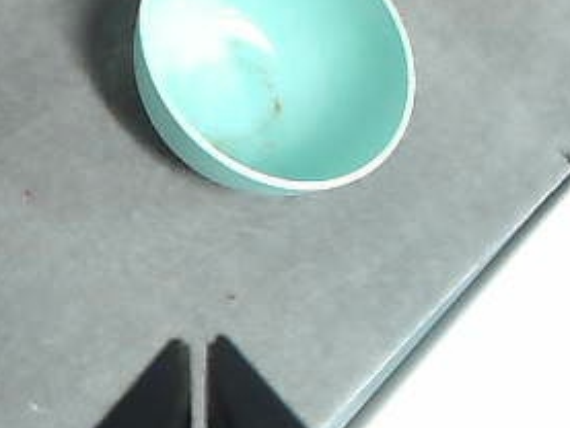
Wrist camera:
Camera distance of the bowl seen at 278,50? Reply in plain English. -> Depth: 16.9 inches.
In three-dimensional space, how far apart are the bowl seen at 278,50 and the spot at 484,184? Reply in plain English. -> approx 4.8 inches
whether the spot at 375,408 is farther from the viewer than the spot at 484,184
(yes/no) -> No.
Which has the larger depth value, the spot at 276,348 or the spot at 542,264? Reply in plain English. -> I'd go with the spot at 542,264.
What is the depth value of the spot at 110,13? Reply in plain English. -> Approximately 15.8 inches.
Has the spot at 441,303 got more than 10 inches of space between it and the camera? (yes/no) -> Yes.
Find the distance between the spot at 204,89 and the camera. Reply in plain English. -> Estimated at 16.2 inches.
